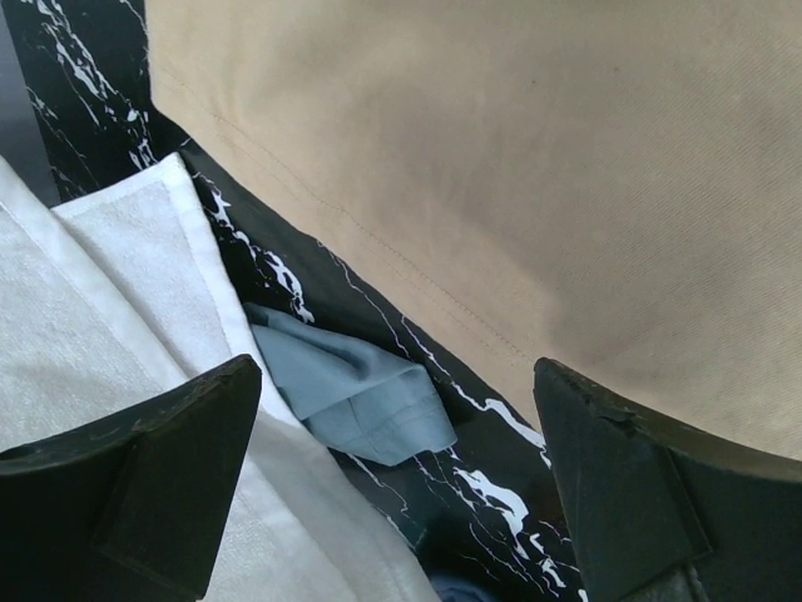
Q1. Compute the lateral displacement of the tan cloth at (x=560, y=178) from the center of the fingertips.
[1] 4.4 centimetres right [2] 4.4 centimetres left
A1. 1

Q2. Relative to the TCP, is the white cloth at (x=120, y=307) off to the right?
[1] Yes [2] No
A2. 2

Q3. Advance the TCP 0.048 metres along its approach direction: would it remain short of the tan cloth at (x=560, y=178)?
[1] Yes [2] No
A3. 2

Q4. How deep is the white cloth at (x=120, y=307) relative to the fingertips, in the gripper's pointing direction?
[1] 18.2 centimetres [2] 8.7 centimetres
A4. 2

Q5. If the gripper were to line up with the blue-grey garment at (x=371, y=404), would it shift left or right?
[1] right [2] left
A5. 2

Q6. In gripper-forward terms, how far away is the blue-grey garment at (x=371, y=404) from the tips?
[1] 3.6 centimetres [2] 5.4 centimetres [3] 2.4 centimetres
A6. 1

